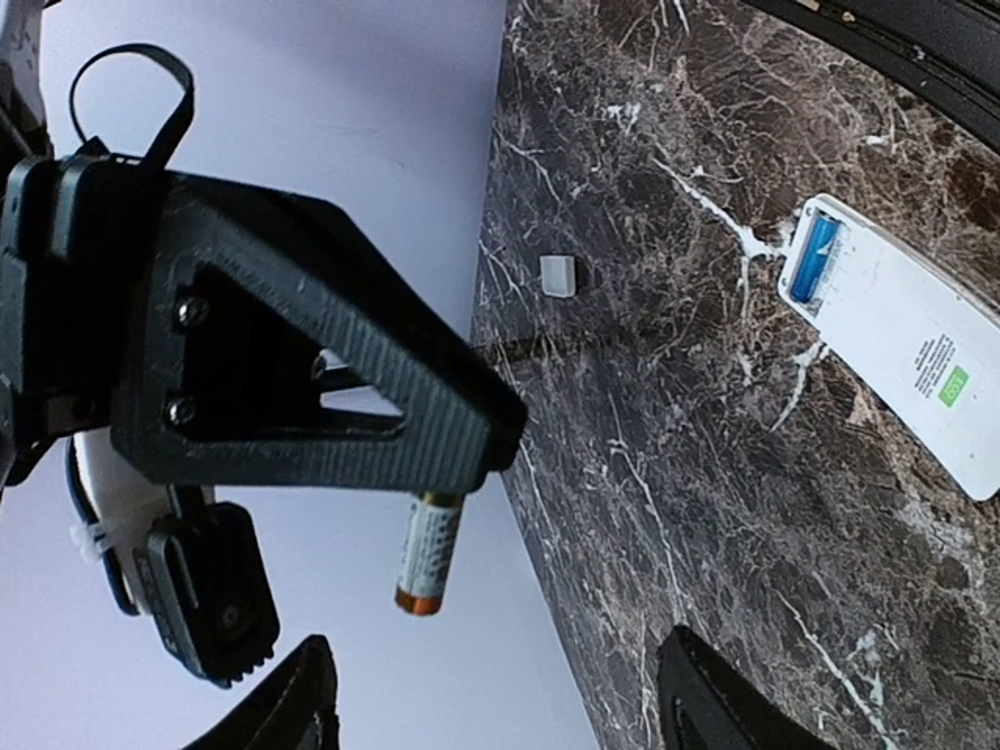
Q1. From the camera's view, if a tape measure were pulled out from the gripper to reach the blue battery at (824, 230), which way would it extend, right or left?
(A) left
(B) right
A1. B

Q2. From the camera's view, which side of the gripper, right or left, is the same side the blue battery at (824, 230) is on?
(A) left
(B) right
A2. B

